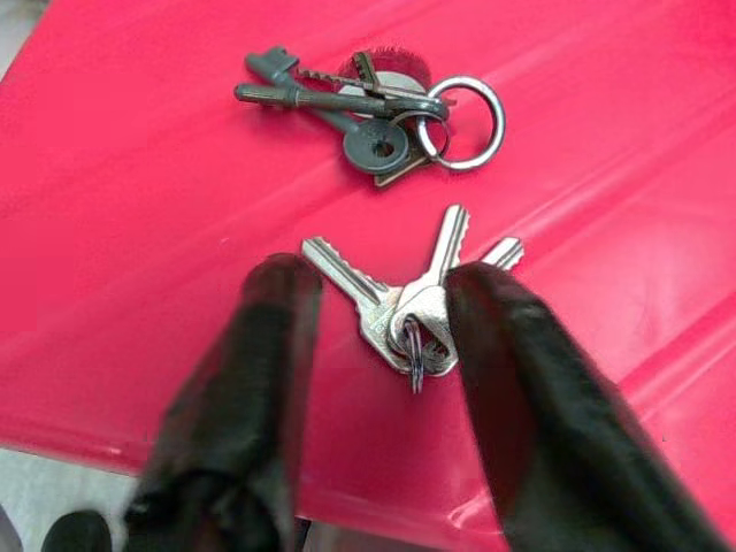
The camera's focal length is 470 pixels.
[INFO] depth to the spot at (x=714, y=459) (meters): 0.106
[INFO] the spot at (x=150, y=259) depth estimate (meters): 0.123
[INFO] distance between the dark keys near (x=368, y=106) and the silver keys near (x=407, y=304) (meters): 0.056
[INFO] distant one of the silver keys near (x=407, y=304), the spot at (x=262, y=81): spot at (x=262, y=81)
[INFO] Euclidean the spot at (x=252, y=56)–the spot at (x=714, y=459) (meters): 0.164
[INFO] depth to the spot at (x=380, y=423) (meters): 0.110
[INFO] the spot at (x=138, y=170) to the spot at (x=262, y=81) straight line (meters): 0.045
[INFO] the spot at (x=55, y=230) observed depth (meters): 0.124
